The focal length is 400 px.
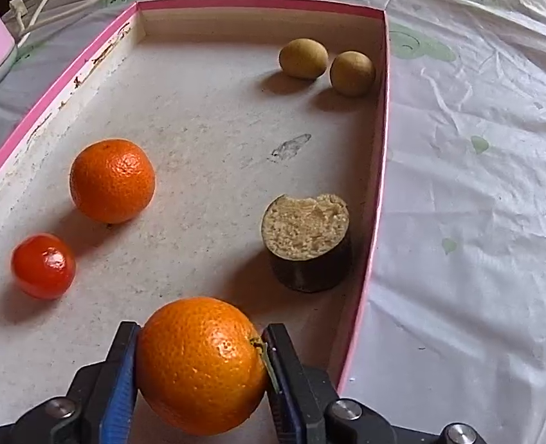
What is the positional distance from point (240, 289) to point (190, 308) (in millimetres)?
52

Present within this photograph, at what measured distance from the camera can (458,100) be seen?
0.219m

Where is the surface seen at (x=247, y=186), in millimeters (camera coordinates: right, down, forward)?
(-12, -17, 186)

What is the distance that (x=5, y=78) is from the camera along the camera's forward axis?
0.304m

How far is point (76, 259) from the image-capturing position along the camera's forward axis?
16.8 centimetres

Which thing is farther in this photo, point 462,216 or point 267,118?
point 267,118

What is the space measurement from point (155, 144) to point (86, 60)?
0.293 ft

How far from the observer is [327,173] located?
0.188 meters

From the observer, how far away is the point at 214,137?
20.7 cm

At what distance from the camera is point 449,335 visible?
0.143 metres

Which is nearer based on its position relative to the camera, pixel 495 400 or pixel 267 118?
pixel 495 400

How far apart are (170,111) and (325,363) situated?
0.165 m

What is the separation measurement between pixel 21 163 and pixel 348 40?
0.219 metres

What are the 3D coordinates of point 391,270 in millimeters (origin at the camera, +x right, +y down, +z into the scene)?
(50, 20, 161)

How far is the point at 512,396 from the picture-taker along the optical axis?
0.125 m

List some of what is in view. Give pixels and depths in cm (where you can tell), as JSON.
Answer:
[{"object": "pink-rimmed shallow tray", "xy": [375, 139]}, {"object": "small red tomato", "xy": [43, 265], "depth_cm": 14.3}, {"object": "dark cut stub", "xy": [308, 240], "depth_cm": 14.0}]

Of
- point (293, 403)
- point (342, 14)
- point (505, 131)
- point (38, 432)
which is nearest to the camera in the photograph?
point (38, 432)

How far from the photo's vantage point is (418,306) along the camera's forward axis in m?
0.151
